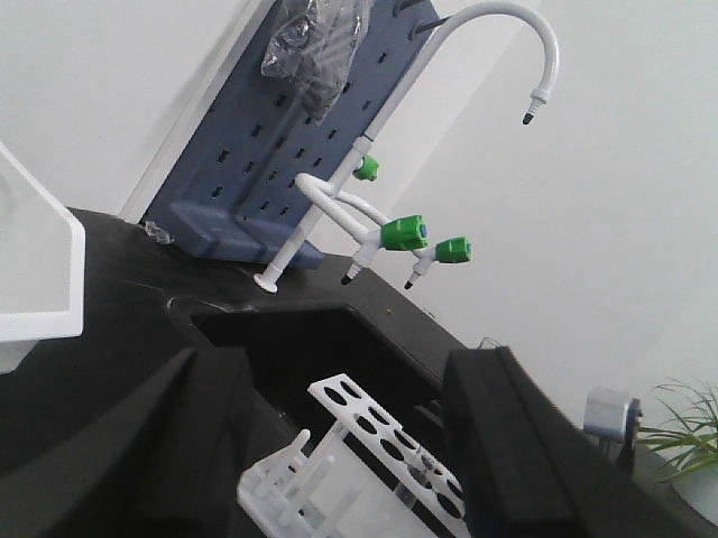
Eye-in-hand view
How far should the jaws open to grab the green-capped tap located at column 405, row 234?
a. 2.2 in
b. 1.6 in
a
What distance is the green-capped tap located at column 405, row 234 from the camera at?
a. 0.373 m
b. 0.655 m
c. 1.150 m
b
